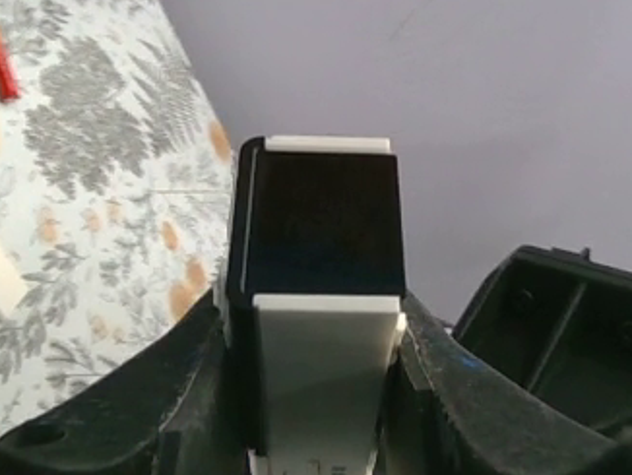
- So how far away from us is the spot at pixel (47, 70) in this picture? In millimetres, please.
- Somewhere near 477 mm.
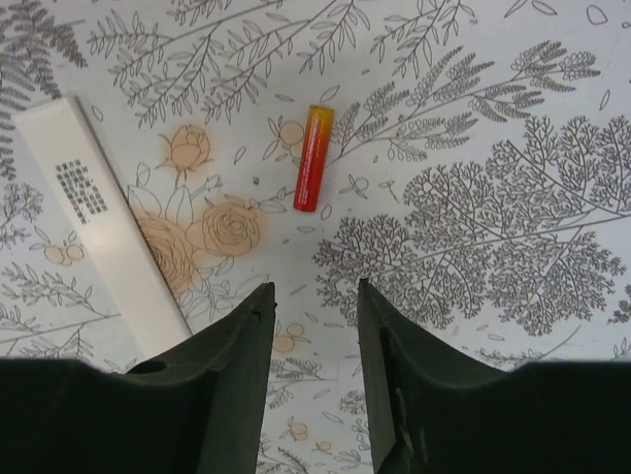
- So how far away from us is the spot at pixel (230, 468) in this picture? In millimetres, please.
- Somewhere near 76 mm.
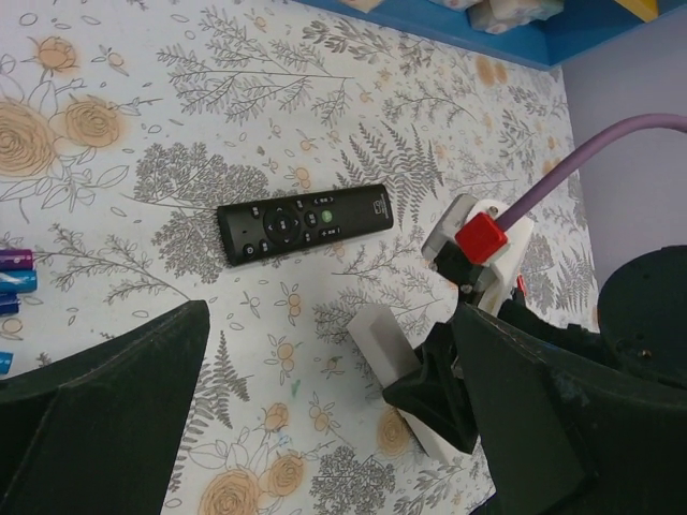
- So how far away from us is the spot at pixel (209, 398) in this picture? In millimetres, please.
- Somewhere near 257 mm.
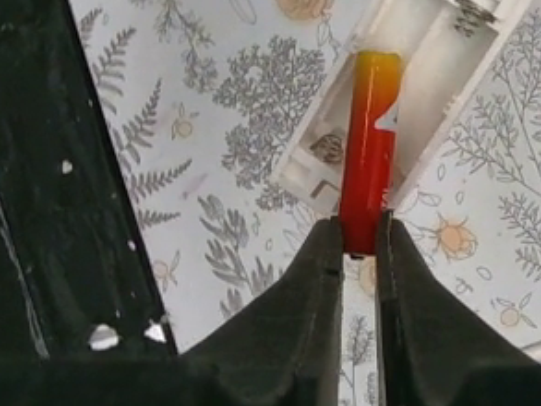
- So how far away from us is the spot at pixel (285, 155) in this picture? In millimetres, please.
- Somewhere near 166 mm.
